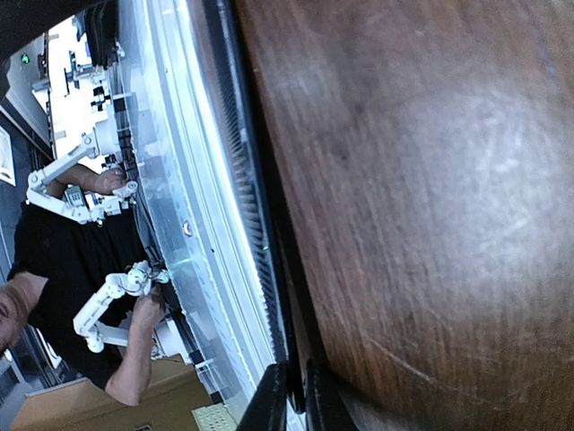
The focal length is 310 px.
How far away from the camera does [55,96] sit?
246.1 centimetres

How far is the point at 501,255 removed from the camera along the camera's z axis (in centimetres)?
3.2

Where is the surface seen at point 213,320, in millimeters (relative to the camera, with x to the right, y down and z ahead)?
(-59, 81, 217)

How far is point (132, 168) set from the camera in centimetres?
85.2

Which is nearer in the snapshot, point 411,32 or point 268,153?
point 411,32

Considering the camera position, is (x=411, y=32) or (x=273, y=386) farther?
(x=273, y=386)

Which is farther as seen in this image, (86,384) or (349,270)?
(86,384)

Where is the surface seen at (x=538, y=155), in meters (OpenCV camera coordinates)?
(0.027, -0.006, 0.025)

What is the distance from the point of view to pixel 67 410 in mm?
1581

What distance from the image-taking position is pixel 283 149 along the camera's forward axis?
2.80 inches

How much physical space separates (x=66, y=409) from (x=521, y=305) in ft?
9.29

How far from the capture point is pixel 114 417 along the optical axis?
1.68 m

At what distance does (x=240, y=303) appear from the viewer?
0.14m

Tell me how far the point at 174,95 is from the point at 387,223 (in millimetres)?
139

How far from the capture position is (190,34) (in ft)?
0.34

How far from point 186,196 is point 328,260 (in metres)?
0.12

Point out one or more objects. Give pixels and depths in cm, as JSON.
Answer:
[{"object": "black comb", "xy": [262, 224], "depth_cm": 8.6}]
